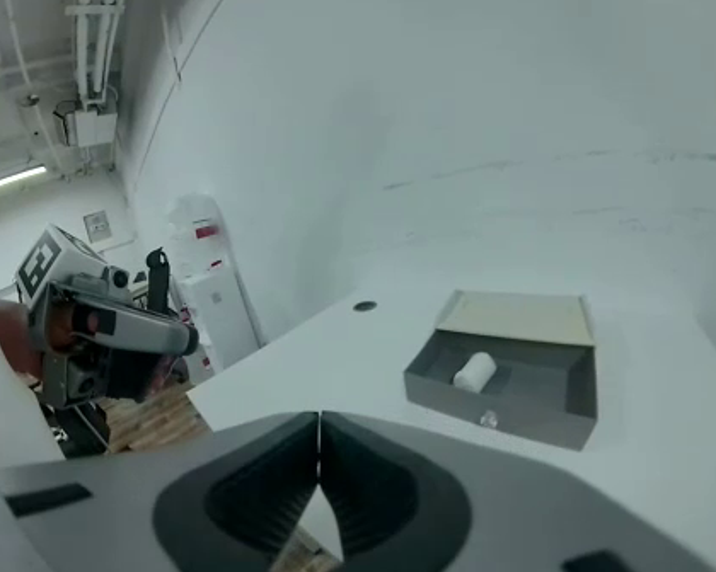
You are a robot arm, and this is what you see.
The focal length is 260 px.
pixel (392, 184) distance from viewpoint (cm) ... 60
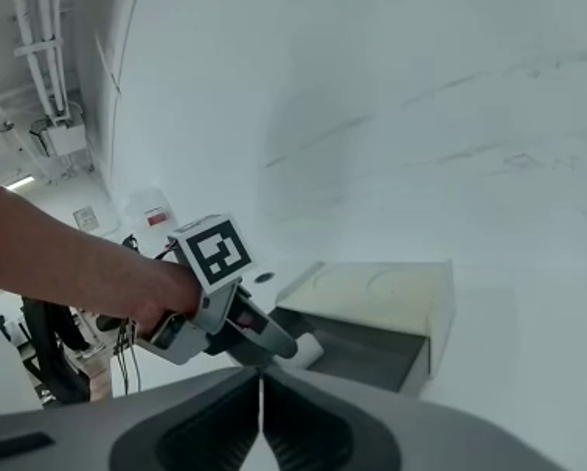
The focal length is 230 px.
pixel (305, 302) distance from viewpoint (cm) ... 33
